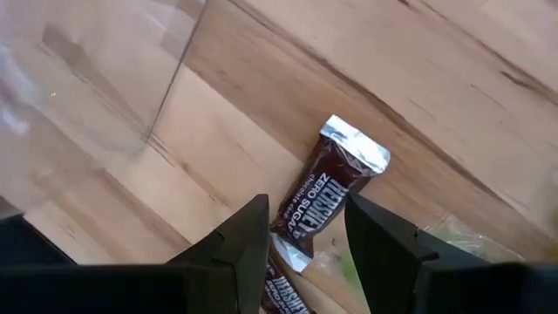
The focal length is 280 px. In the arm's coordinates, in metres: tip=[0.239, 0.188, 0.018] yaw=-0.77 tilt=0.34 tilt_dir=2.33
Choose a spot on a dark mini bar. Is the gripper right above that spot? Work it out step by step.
Dark mini bar: pixel (330, 200)
Where the gripper would land: (322, 188)
Offset right in the picture ≈ 0.005 m
Offset up in the picture ≈ -0.005 m
Picture right, in the arm's axes = (cos(yaw), sin(yaw)) = (cos(-0.77), sin(-0.77)) = (0.718, -0.696)
Picture up, in the arm's axes = (-sin(yaw), cos(yaw)) = (0.696, 0.718)
Move = offset right × picture right + offset up × picture up = 0.005 × (0.718, -0.696) + (-0.005) × (0.696, 0.718) = (0.000, -0.007) m
New position = tip + move = (0.239, 0.188) + (0.000, -0.007) = (0.239, 0.181) m
Distance to move = √(0.000² + (-0.007)²) = 0.007 m
Lined up (within 0.02 m)? 0.007 < 0.02, so yes
